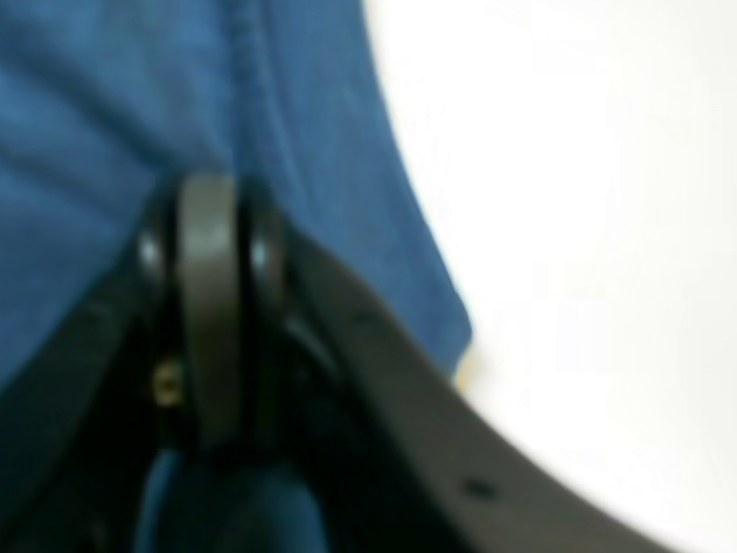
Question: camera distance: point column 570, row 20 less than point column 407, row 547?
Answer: no

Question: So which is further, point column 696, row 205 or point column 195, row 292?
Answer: point column 696, row 205

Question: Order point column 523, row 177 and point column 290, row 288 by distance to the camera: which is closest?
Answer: point column 290, row 288

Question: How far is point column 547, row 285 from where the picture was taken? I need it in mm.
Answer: 117

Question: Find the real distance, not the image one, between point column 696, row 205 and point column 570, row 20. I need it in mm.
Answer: 38

